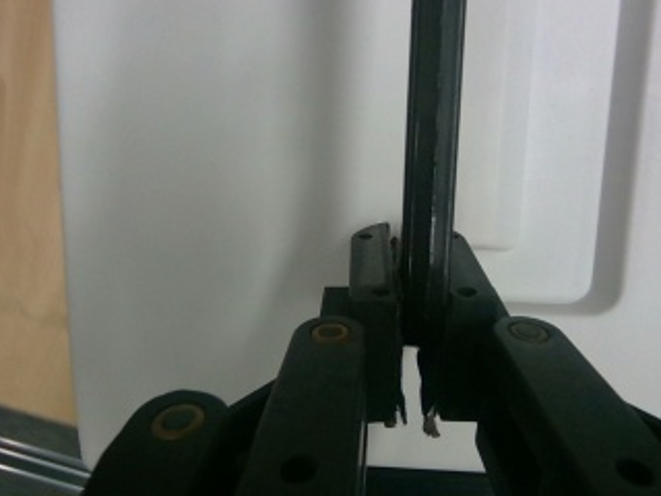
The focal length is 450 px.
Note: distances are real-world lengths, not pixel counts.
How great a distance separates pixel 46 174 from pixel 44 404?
0.587 ft

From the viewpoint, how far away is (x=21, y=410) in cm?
36.9

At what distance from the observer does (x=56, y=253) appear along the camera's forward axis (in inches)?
13.42

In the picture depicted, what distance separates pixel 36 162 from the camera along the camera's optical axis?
0.329m

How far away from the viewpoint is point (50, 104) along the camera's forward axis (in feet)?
1.051

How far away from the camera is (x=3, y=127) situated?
32.5 centimetres

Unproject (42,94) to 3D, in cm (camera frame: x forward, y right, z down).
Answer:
(31.9, -19.6, -10.5)

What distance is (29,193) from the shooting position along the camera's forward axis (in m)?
0.333

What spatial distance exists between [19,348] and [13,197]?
115 mm

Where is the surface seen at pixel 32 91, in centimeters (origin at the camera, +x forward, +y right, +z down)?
(31.9, -20.3, -10.7)

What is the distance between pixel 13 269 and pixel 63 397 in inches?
4.15

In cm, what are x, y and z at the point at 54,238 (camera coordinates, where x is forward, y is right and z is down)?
(33.9, -19.9, -0.7)

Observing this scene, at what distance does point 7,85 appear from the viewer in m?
0.320

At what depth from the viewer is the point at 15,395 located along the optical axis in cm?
36.5

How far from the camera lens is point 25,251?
13.46 inches
